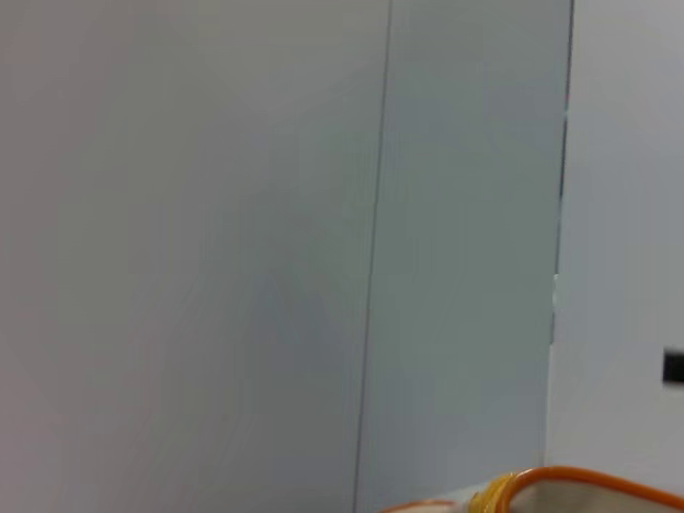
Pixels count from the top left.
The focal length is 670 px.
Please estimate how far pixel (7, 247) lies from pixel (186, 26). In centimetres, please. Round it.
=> 21 centimetres.
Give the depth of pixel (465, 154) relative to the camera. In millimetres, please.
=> 788 millimetres.
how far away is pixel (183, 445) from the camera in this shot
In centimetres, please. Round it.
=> 50 centimetres.
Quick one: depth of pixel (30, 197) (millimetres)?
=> 411 millimetres.
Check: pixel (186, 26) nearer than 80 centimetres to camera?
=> Yep.
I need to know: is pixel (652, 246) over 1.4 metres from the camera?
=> Nope.
